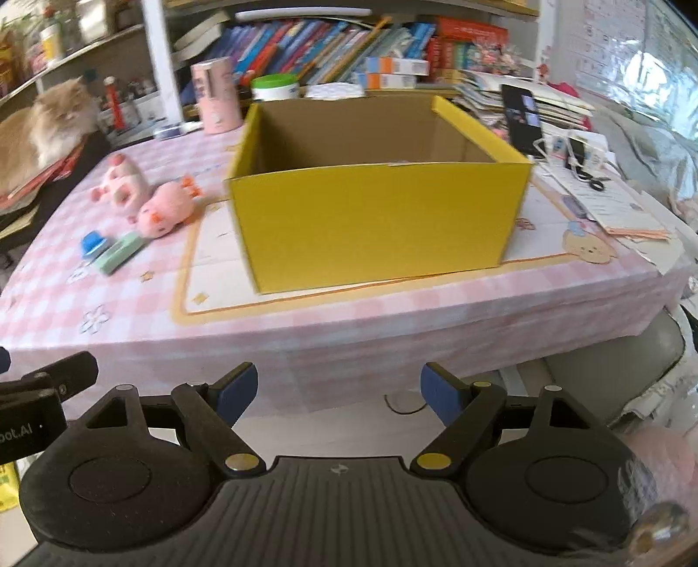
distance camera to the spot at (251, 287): 303 mm
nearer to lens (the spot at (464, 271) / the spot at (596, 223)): The spot at (464, 271)
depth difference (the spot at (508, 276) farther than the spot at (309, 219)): 64 mm
